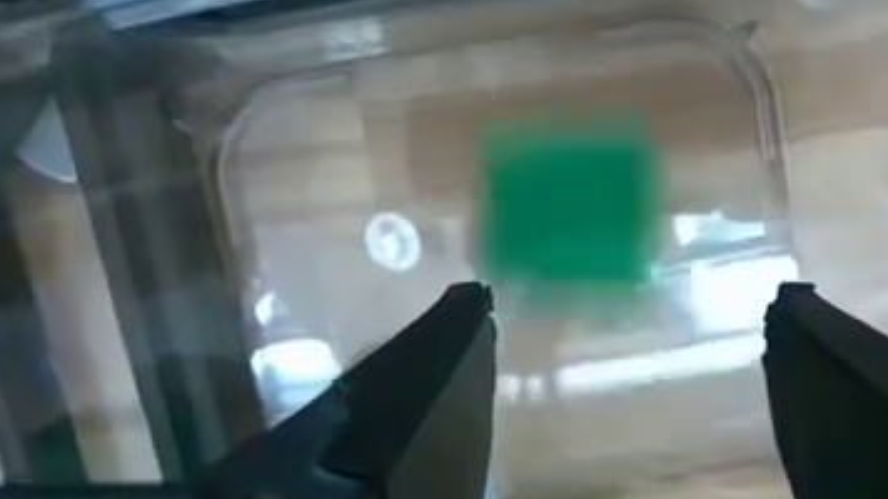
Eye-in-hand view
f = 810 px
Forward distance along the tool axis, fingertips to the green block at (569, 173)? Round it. 10 centimetres
